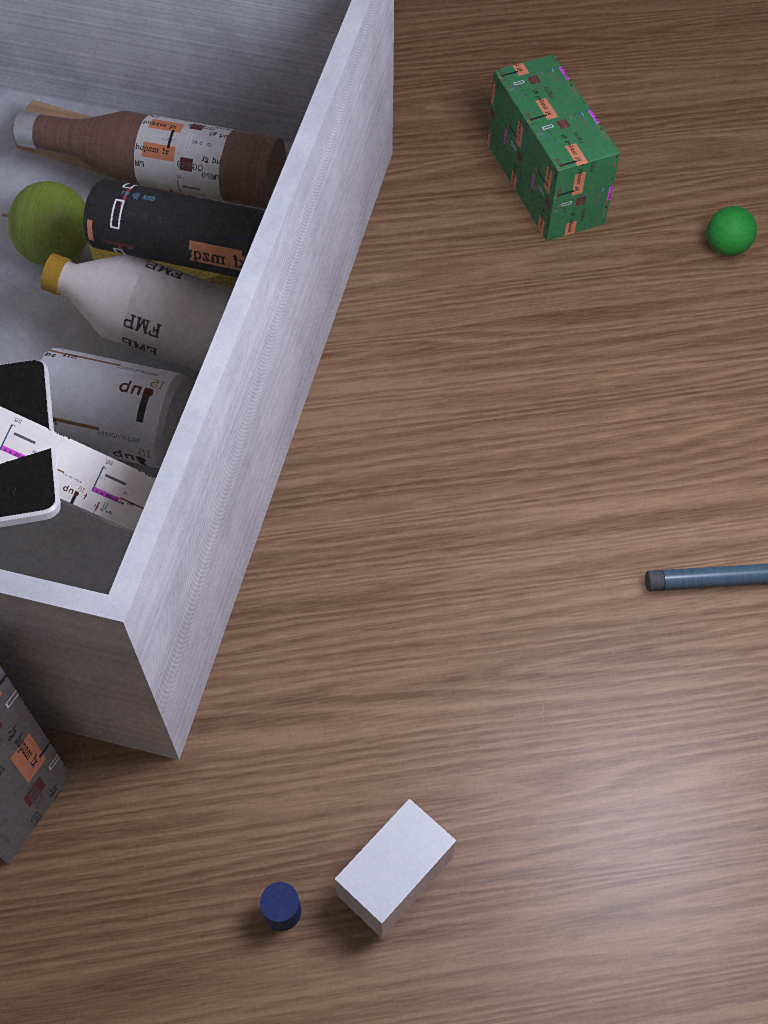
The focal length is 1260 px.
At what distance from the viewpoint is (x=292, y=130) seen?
114.8 cm

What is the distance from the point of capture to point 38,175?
1.139m

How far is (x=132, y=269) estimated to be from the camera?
962 millimetres

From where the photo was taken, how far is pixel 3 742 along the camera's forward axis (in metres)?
0.741

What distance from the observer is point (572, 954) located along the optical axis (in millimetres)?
800

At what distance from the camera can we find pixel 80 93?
1.176 meters

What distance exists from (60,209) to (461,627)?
477mm

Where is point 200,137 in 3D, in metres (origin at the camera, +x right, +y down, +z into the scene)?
(-0.153, -0.312, 1.047)

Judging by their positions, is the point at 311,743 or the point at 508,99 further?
the point at 508,99

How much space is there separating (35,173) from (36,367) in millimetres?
382

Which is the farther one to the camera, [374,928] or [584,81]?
[584,81]

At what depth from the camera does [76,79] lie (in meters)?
1.162

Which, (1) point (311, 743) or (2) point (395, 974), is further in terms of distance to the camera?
(1) point (311, 743)

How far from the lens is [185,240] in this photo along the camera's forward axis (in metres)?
0.938

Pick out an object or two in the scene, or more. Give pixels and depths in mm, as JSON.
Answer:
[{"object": "cylinder", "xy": [280, 906], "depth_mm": 788}, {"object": "box", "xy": [551, 147], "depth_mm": 1044}]

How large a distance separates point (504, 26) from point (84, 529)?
0.672m

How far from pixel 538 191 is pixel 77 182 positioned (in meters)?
0.413

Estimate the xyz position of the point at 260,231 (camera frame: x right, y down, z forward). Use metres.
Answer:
(-0.080, -0.182, 0.816)
